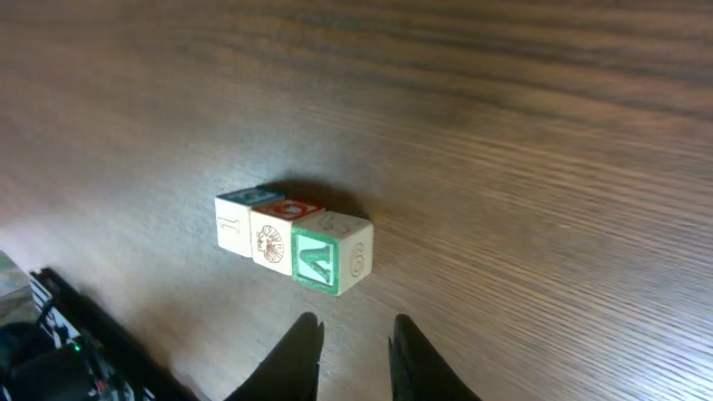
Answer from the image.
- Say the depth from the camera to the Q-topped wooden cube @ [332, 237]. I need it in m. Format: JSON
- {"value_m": 0.164}
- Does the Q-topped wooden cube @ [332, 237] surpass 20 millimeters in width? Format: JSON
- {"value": true}
